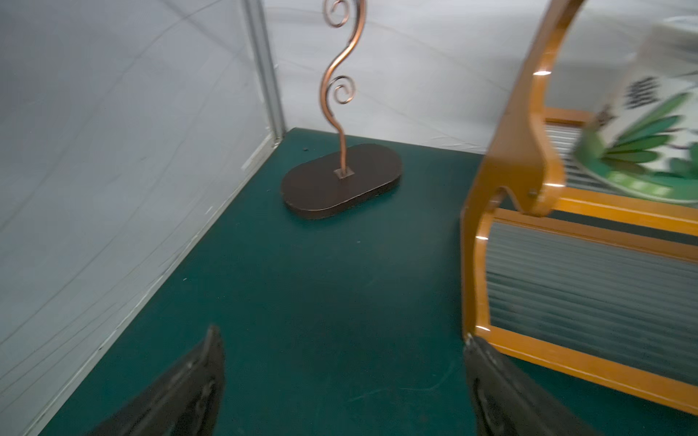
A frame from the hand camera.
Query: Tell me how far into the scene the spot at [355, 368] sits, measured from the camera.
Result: Looks like 23.6 centimetres.
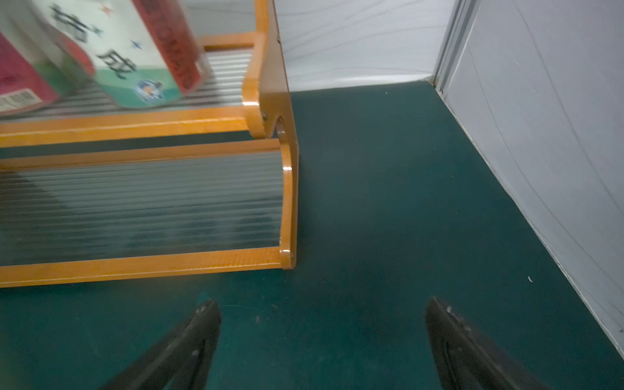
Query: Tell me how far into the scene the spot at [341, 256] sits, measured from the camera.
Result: Looks like 25.9 centimetres.
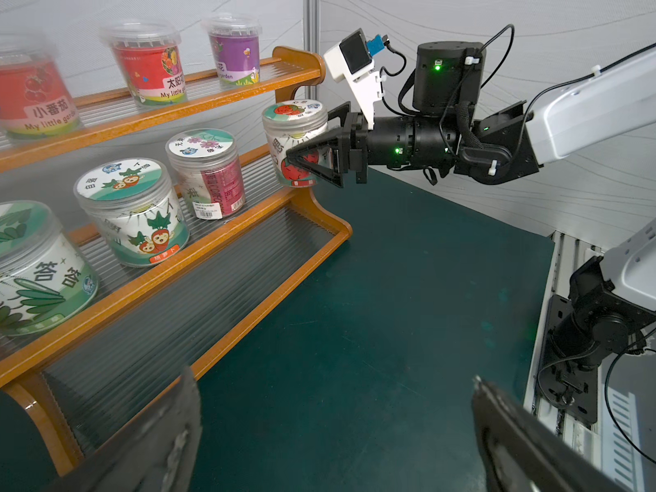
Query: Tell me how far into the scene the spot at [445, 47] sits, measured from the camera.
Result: Looks like 26.7 centimetres.
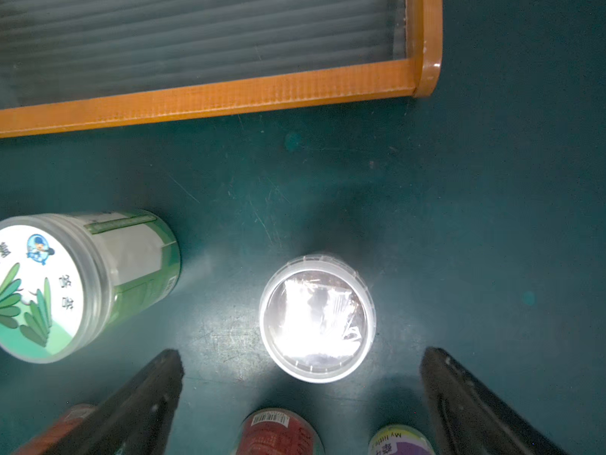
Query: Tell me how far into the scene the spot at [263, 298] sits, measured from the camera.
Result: Looks like 16.1 centimetres.
